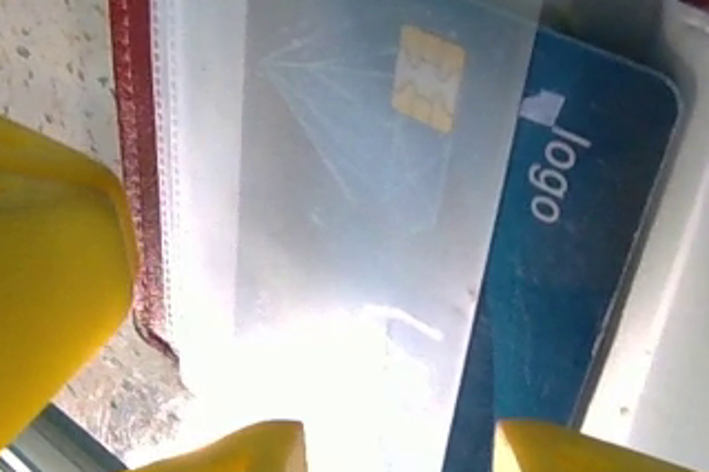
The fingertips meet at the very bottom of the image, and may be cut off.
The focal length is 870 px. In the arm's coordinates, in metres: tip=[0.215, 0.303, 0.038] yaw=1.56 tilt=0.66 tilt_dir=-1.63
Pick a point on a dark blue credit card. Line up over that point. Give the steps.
Dark blue credit card: at (572, 244)
Where the gripper would land: (492, 372)
Offset right in the picture ≈ 0.009 m
Offset up in the picture ≈ 0.021 m
Picture right, in the arm's axes = (cos(yaw), sin(yaw)) = (cos(1.56), sin(1.56)) = (0.011, 1.000)
Picture up, in the arm's axes = (-sin(yaw), cos(yaw)) = (-1.000, 0.011)
Move = offset right × picture right + offset up × picture up = 0.009 × (0.011, 1.000) + 0.021 × (-1.000, 0.011) = (-0.021, 0.009) m
Target = tip + move = (0.215, 0.303) + (-0.021, 0.009) = (0.194, 0.312) m
Distance to move = √((-0.021)² + 0.009²) = 0.023 m
Lined up before the move (within 0.02 m)? 0.023 ≥ 0.02, so no
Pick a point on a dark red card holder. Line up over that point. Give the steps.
Dark red card holder: at (129, 45)
Where the gripper would land: (492, 372)
Offset right in the picture ≈ -0.069 m
Offset up in the picture ≈ 0.028 m
Picture right, in the arm's axes = (cos(yaw), sin(yaw)) = (cos(1.56), sin(1.56)) = (0.011, 1.000)
Picture up, in the arm's axes = (-sin(yaw), cos(yaw)) = (-1.000, 0.011)
Move = offset right × picture right + offset up × picture up = -0.069 × (0.011, 1.000) + 0.028 × (-1.000, 0.011) = (-0.029, -0.069) m
Target = tip + move = (0.215, 0.303) + (-0.029, -0.069) = (0.186, 0.234) m
Distance to move = √((-0.029)² + (-0.069)²) = 0.075 m
Lined up before the move (within 0.02 m)? 0.075 ≥ 0.02, so no
